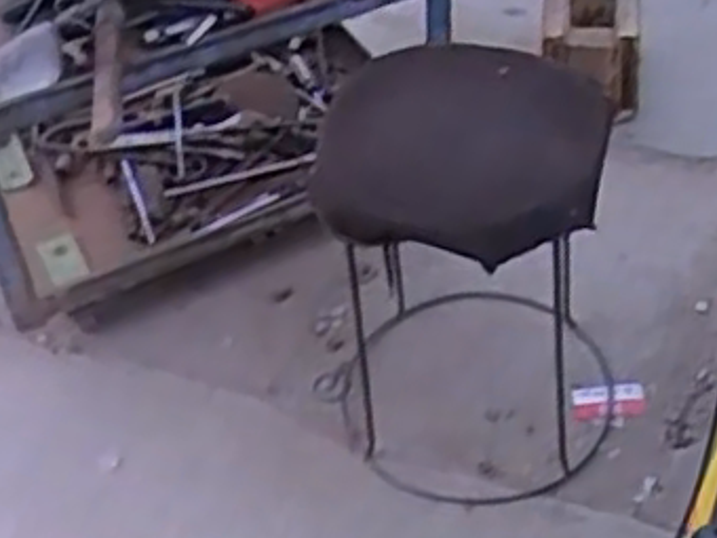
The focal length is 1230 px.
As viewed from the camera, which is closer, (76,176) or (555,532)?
(555,532)

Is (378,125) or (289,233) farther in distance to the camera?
(289,233)

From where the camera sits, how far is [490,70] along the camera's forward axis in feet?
4.29

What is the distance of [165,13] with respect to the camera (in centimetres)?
147.7

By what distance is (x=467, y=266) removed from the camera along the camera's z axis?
1639 millimetres

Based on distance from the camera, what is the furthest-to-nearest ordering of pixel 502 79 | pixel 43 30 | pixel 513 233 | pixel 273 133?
pixel 273 133, pixel 43 30, pixel 502 79, pixel 513 233

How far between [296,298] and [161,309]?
178mm

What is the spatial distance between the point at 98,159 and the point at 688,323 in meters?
0.82

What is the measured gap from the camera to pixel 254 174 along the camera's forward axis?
171.7cm

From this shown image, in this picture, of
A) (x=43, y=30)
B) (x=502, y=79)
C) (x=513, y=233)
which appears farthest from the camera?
(x=43, y=30)

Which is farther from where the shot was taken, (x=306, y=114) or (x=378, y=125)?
(x=306, y=114)

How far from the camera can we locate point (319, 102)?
6.042ft

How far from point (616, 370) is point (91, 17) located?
2.511 ft

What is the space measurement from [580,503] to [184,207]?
0.66 metres

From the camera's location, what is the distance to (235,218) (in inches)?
65.37

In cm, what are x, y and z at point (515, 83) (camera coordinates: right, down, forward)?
(16.5, -19.6, 129.4)

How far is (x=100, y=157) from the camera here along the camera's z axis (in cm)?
170.7

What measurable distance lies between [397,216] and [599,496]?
469 mm

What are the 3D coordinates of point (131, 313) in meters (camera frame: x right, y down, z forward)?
(-0.295, 0.058, 1.634)

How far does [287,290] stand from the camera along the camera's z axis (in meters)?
1.67

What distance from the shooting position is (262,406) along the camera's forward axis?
1534 millimetres

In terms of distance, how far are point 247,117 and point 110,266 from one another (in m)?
0.31

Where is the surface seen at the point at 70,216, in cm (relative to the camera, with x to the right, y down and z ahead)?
(-38.3, -7.0, 167.6)
